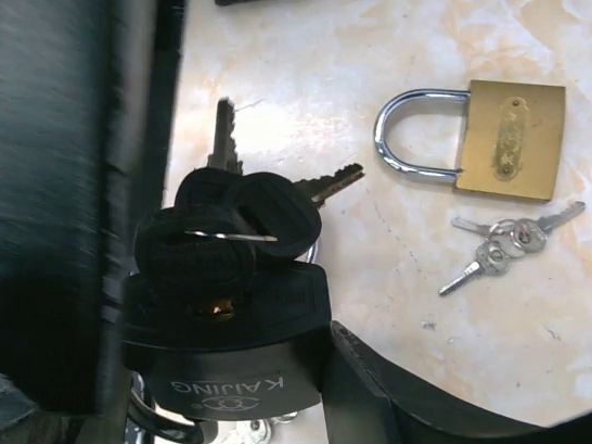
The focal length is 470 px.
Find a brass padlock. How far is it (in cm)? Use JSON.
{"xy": [514, 111], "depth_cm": 26.0}
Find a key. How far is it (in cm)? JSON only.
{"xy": [492, 261], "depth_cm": 26.3}
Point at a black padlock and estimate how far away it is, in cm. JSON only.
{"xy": [230, 366], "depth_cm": 11.1}
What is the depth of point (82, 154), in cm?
5.3
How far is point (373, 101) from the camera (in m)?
0.29
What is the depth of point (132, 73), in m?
0.05
